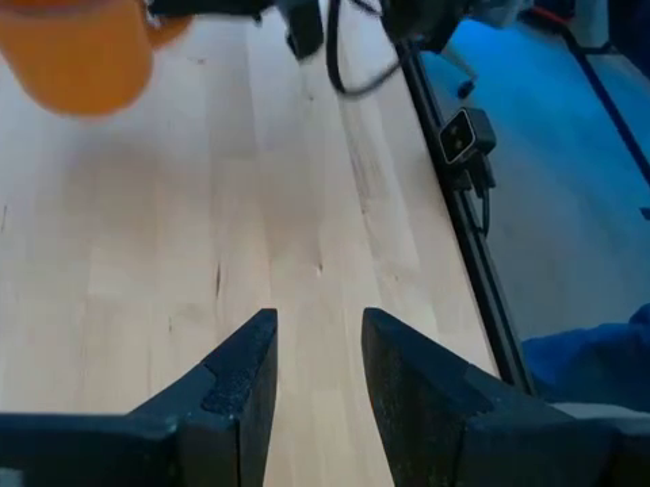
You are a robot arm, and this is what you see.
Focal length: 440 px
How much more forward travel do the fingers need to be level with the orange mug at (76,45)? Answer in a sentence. To be level with the orange mug at (76,45), the gripper must still advance 0.189 m.
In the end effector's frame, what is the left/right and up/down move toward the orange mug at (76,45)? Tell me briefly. You'd move 0.131 m to the left and 0.081 m up.
